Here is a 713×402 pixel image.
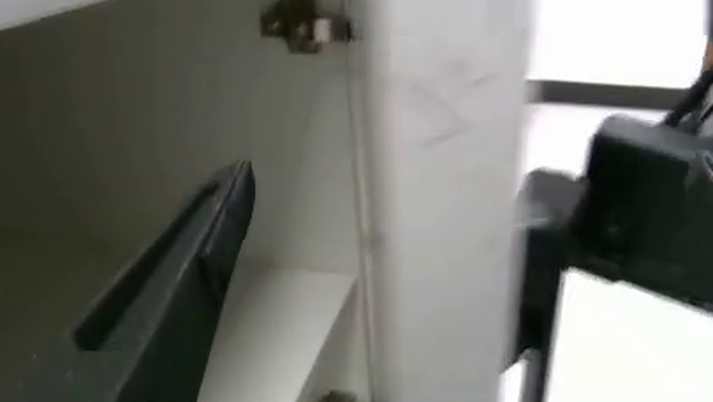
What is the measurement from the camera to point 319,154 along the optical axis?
1.492ft

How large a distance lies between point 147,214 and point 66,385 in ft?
1.529

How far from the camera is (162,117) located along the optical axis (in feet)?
1.533

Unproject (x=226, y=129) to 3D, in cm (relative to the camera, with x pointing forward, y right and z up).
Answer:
(46.5, -9.9, 5.5)

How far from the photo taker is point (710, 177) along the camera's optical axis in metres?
0.111

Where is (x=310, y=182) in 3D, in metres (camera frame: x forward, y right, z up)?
(0.467, -0.035, 0.015)

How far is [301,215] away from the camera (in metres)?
0.482

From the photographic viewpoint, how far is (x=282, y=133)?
456mm

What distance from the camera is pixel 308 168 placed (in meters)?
0.462

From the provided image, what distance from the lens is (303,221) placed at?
0.483 m

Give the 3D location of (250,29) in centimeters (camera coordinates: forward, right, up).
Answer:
(41.6, -7.2, 12.0)

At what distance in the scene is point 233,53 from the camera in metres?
0.429

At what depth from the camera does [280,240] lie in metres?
0.497
